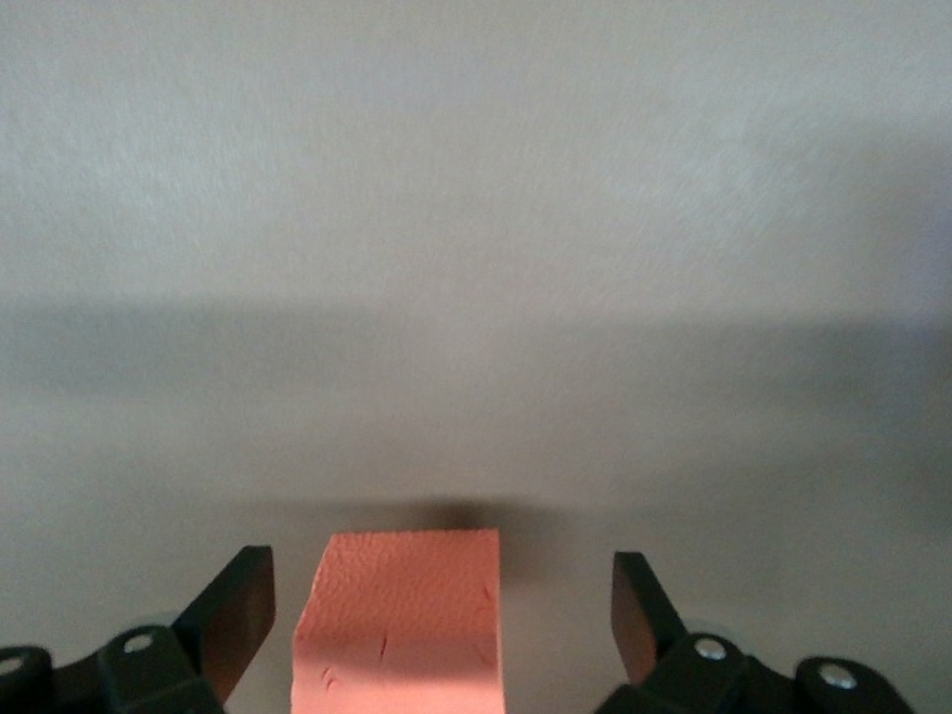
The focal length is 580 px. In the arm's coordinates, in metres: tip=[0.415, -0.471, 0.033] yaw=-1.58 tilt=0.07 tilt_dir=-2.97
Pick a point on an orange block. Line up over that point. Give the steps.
Orange block: pixel (397, 625)
Where the gripper would land: (444, 581)
Offset right in the picture: about -0.011 m
Offset up in the picture: about -0.004 m
Picture right, in the arm's axes = (cos(yaw), sin(yaw)) = (cos(-1.58), sin(-1.58)) = (-0.009, -1.000)
Picture up, in the arm's axes = (-sin(yaw), cos(yaw)) = (1.000, -0.009)
Move = offset right * picture right + offset up * picture up = -0.011 * (-0.009, -1.000) + (-0.004) * (1.000, -0.009) = (-0.004, 0.011) m
Goal = tip + move = (0.415, -0.471) + (-0.004, 0.011) = (0.411, -0.460) m
Length of the move = sqrt((-0.004)^2 + 0.011^2) = 0.012 m
Already lined up (within 0.02 m)? 0.012 < 0.02, so yes
